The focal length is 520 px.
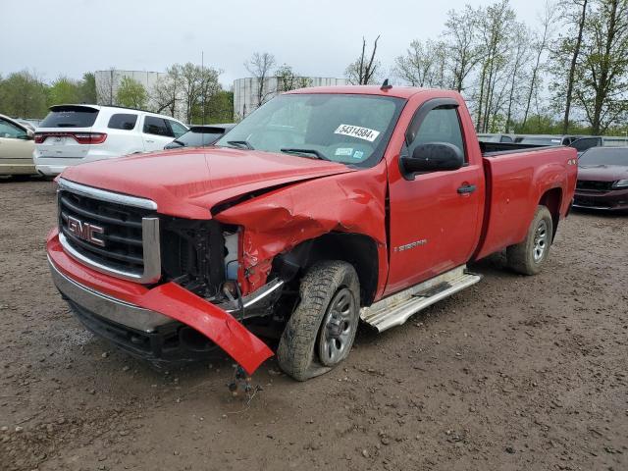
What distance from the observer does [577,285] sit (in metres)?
5.85

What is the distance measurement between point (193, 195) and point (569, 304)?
4.17 metres

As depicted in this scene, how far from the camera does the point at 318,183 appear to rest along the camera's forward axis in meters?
3.03

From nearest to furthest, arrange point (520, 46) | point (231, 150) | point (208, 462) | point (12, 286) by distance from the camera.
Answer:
point (208, 462), point (231, 150), point (12, 286), point (520, 46)

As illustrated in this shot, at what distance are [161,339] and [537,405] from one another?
7.56ft

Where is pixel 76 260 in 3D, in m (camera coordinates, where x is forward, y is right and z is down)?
(3.12, -1.43, 0.15)

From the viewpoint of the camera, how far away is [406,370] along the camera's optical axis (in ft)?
11.9

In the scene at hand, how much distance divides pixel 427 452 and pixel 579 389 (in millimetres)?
1398

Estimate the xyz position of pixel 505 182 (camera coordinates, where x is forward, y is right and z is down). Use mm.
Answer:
(4887, 1798, -501)

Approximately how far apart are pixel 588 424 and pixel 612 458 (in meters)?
0.31

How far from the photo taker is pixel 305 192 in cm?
291

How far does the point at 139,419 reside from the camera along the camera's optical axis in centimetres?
288

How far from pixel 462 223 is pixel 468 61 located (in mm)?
29842

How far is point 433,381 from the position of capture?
348 cm

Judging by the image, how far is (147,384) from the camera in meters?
3.24

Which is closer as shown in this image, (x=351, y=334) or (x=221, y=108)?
(x=351, y=334)

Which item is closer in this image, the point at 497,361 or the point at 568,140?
the point at 497,361

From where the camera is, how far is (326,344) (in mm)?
3373

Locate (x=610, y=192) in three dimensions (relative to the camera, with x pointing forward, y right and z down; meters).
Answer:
(11.06, 6.30, -0.91)

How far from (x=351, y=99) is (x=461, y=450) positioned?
2615 mm

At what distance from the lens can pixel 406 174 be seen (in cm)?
367

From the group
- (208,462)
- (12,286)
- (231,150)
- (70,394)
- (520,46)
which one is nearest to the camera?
(208,462)

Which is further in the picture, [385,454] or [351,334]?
[351,334]
